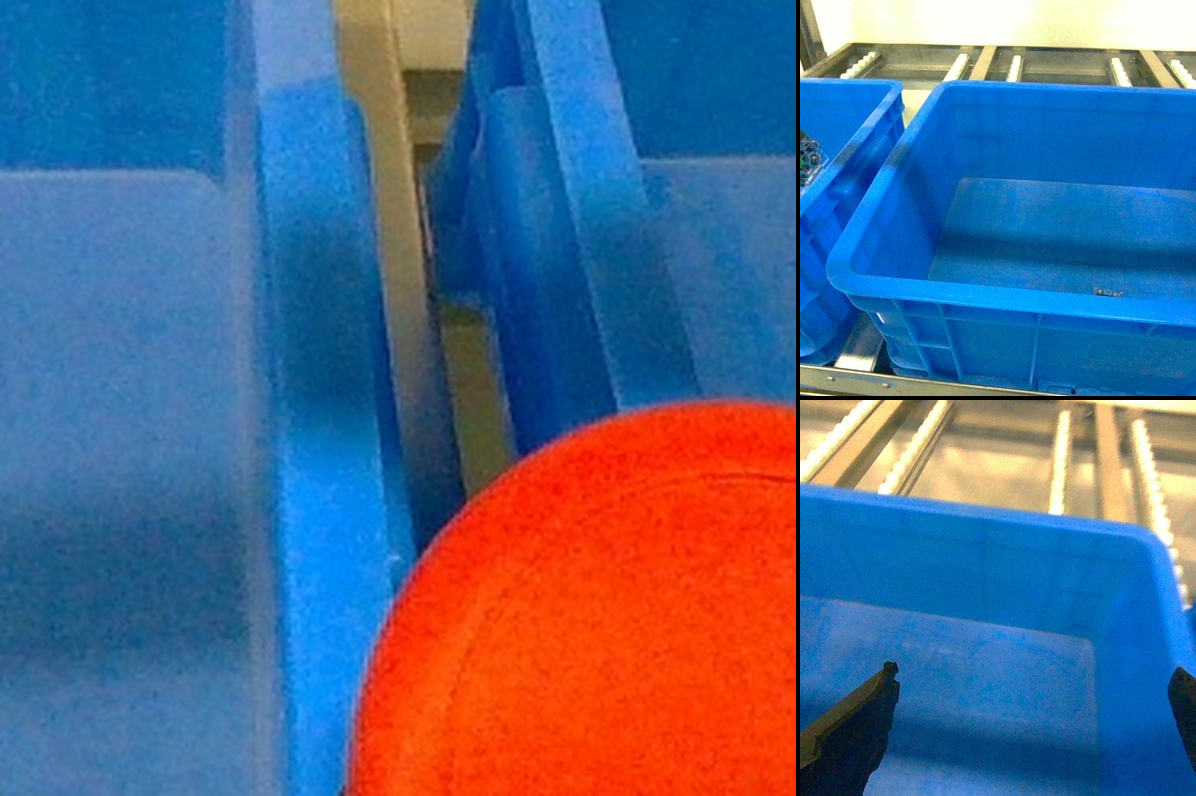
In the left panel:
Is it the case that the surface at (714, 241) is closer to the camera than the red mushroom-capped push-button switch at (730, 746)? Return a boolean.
False
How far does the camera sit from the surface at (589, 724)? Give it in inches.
2.6
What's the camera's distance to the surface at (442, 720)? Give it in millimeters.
62
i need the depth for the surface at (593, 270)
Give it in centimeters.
22.0
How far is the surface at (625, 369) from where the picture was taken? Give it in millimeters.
209
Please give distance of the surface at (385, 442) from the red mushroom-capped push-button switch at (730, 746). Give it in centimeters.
14.6
